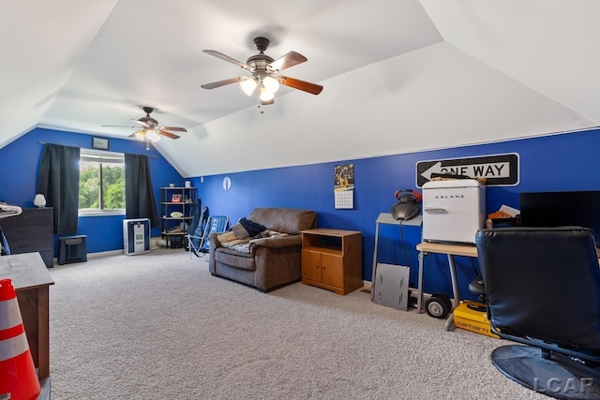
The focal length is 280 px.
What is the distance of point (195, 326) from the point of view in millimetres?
2596

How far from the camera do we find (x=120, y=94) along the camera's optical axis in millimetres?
3566

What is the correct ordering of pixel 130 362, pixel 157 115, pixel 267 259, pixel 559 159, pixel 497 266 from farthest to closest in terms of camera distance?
pixel 157 115, pixel 267 259, pixel 559 159, pixel 130 362, pixel 497 266

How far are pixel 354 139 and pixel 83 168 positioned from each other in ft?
18.2

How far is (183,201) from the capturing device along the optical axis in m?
6.73

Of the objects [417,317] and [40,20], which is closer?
[40,20]

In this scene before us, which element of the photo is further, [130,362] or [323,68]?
[323,68]

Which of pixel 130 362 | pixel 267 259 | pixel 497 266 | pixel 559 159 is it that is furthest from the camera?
pixel 267 259

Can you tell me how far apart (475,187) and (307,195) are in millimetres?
2468

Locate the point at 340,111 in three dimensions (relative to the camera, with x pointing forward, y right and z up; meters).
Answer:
(3.41, 0.50, 1.09)

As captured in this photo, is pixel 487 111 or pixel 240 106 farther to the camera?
pixel 240 106

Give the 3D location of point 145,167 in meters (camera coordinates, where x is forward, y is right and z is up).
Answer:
(6.28, -3.50, 0.75)

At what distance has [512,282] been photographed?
1573 millimetres

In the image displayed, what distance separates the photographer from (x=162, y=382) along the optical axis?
180 cm

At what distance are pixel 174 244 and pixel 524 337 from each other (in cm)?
639

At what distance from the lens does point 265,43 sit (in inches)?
93.5

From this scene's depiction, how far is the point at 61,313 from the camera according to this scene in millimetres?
2902

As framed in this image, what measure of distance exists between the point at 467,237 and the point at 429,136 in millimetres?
1202

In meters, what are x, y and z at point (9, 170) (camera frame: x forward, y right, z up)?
(4.77, -5.01, 0.50)

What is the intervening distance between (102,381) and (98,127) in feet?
16.2

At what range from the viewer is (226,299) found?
3293mm

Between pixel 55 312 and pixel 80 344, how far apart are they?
100 cm

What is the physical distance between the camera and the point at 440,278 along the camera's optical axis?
3.14 metres
